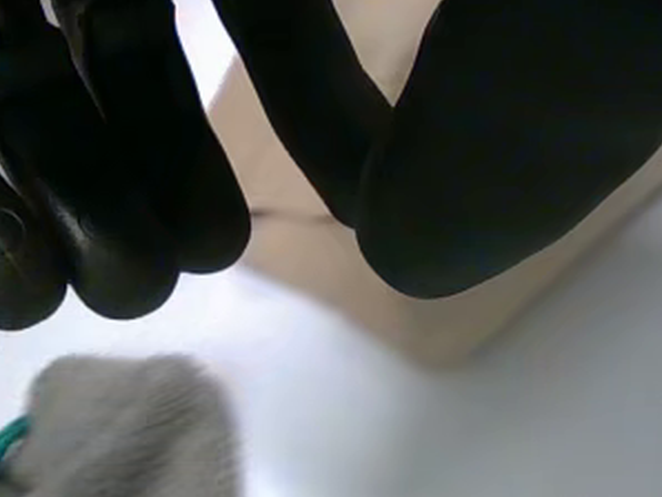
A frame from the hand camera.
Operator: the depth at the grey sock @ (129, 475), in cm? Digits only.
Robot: 26.2
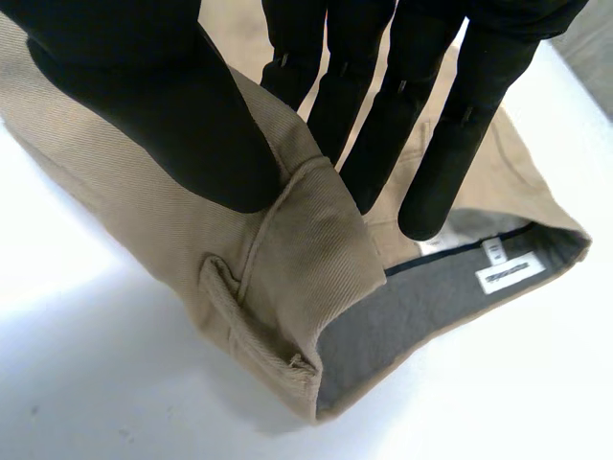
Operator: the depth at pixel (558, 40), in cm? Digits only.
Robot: 63.6
